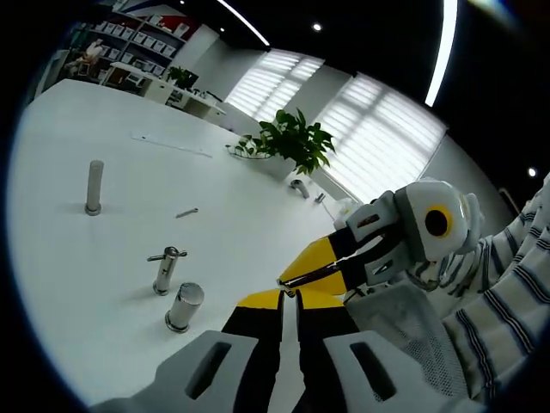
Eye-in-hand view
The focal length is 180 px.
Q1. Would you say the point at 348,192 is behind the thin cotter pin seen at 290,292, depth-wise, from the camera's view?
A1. Yes

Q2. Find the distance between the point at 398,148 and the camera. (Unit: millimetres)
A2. 2039 millimetres

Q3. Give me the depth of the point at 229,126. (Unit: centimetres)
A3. 333.2 centimetres

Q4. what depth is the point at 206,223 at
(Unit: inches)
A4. 11.3 inches

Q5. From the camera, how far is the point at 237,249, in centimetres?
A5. 28.7 centimetres

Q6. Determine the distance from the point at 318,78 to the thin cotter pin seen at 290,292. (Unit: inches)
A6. 132.8 inches

